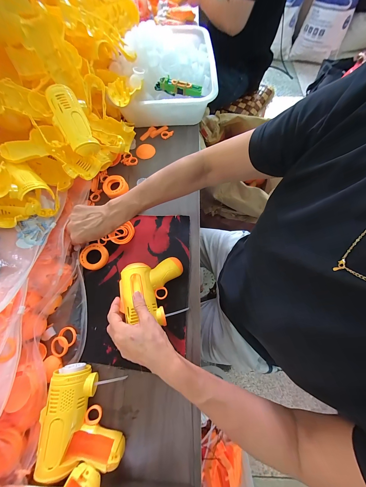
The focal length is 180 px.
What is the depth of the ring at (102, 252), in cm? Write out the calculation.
Endpoints: (79, 257), (108, 257)
Actual size ~ 6.6 cm
Size in pixels = 108 - 79 = 29 px
Distance from the camera = focal length * actual size / size in pixels = 180 * 6.6 / 29 = 41.0 cm
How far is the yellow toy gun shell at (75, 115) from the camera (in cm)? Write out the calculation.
Endpoints: (52, 85), (89, 155)
Actual size ~ 16.5 cm
Size in pixels = sqrt((89 - 52)**2 + (155 - 85)**2) = 79 px
Distance from the camera = focal length * actual size / size in pixels = 180 * 16.5 / 79 = 37.6 cm
